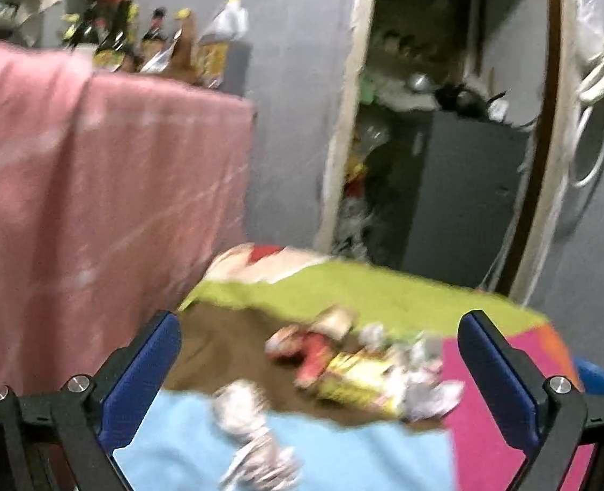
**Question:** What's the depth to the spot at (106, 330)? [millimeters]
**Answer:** Maybe 233 millimeters.

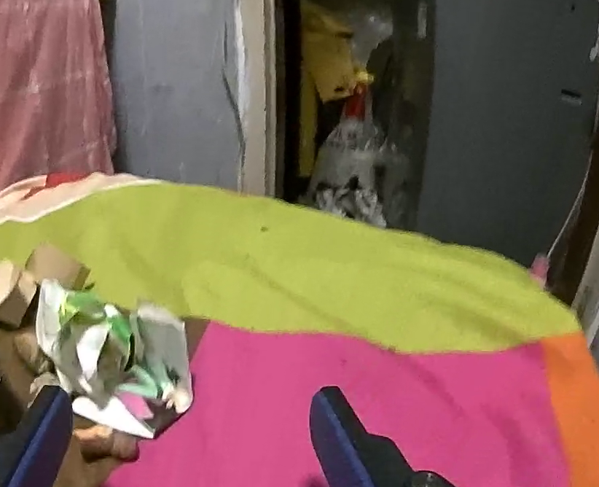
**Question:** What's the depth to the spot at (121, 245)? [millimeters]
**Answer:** Maybe 281 millimeters.

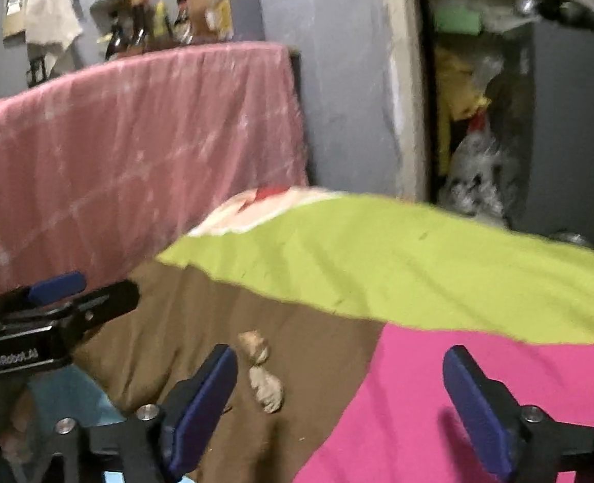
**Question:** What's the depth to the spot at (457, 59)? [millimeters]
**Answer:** Maybe 1197 millimeters.

